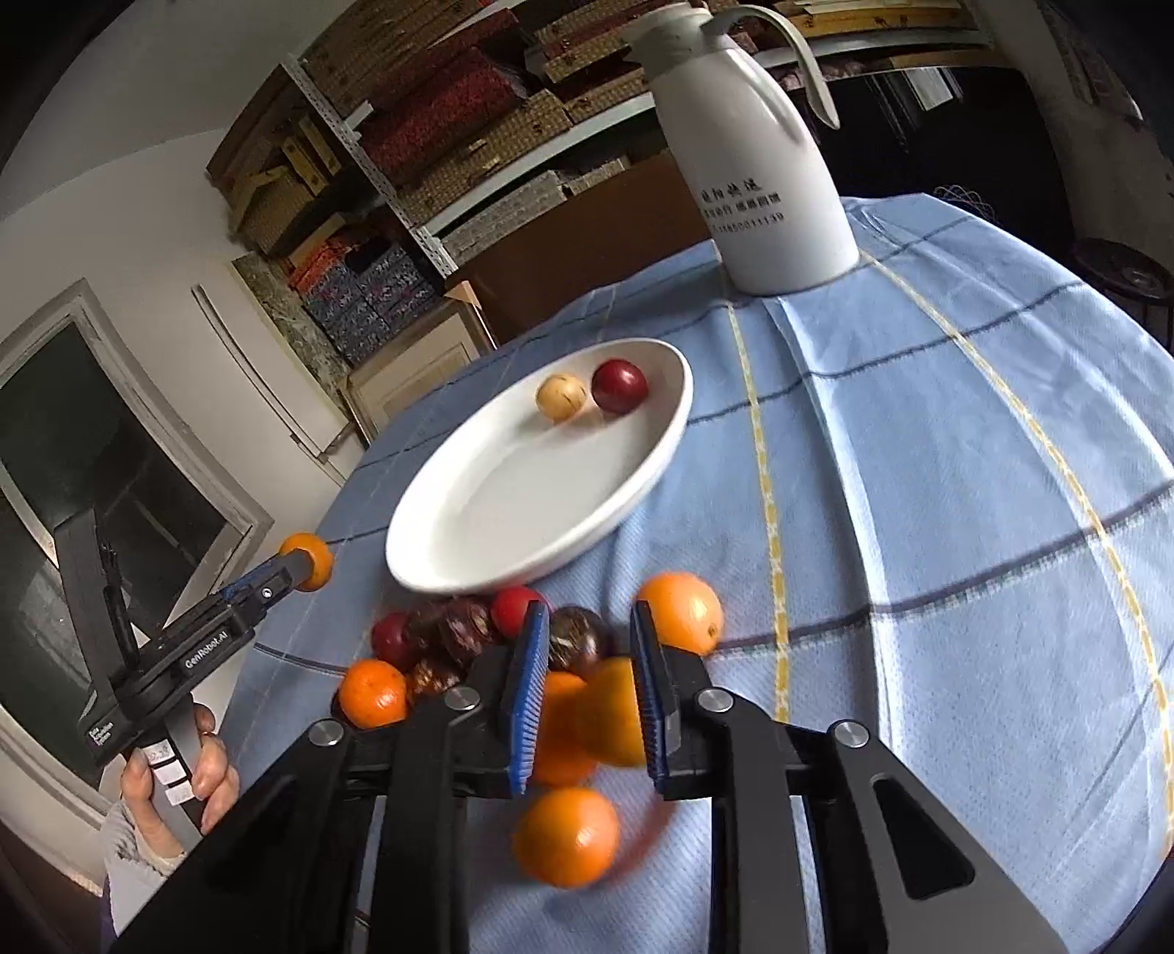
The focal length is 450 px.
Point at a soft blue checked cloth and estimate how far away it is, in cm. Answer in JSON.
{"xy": [968, 432], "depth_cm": 16.4}
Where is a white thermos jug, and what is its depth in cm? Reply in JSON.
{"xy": [748, 157], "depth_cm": 27.6}
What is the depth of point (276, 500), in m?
1.215
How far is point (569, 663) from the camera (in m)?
0.183
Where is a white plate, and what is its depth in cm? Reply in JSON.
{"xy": [519, 492], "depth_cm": 33.3}
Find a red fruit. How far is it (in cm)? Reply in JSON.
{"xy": [617, 382], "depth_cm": 31.2}
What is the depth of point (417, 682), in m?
0.224
